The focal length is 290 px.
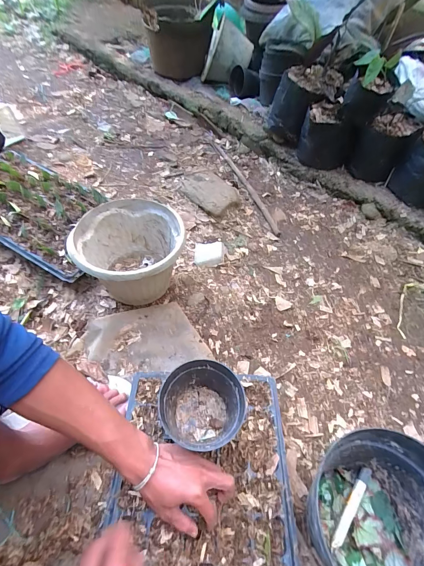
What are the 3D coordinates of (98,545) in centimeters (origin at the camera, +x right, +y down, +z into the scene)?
(-13.2, 30.3, 33.5)

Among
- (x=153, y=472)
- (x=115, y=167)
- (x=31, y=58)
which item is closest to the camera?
(x=153, y=472)

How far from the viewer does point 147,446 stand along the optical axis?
413 millimetres

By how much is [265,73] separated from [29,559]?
1.479 meters

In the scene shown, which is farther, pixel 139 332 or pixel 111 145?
pixel 111 145

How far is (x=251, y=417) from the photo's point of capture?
1.714 feet

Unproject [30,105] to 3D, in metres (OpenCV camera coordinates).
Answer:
(-0.818, -0.800, 1.309)

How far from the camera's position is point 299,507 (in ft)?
1.612

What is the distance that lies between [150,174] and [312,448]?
37.26 inches

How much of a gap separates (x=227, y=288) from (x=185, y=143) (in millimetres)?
724

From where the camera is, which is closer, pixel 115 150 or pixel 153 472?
pixel 153 472

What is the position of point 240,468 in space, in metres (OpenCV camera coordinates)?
(0.048, 0.306, 0.479)

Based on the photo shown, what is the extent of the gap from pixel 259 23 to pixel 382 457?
1755 mm

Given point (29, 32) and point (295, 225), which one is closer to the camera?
point (295, 225)

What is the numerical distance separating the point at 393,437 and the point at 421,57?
113.0 cm

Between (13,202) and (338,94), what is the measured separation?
103.2 centimetres

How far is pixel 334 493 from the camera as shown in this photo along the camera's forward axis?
502mm

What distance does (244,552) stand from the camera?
0.420m

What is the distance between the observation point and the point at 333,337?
2.324 feet

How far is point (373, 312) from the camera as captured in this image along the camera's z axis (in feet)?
2.482

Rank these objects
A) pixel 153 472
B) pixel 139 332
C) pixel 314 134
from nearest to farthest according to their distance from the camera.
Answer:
pixel 153 472, pixel 139 332, pixel 314 134

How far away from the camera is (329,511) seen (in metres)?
0.487

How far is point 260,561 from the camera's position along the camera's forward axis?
415 millimetres
